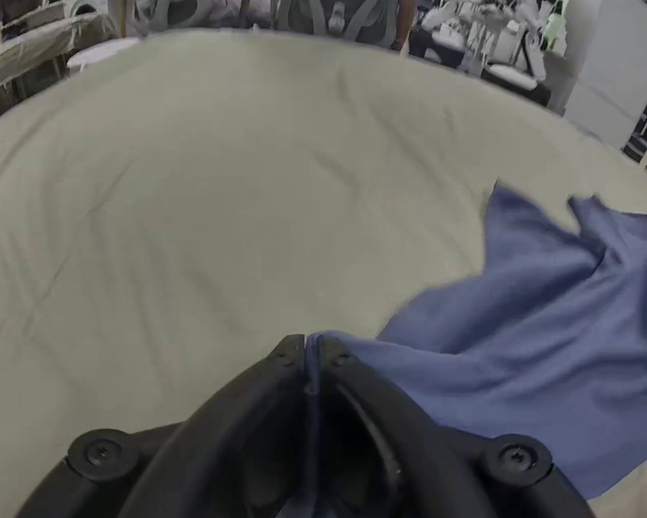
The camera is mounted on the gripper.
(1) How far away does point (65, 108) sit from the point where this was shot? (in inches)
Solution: 11.7 inches
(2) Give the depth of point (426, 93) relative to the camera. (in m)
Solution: 0.458 metres
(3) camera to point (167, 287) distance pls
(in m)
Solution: 0.170 metres
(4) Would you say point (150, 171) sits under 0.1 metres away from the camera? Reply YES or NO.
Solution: NO
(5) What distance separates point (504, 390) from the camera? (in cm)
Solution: 13.9 centimetres
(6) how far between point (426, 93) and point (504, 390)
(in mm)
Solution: 506 millimetres
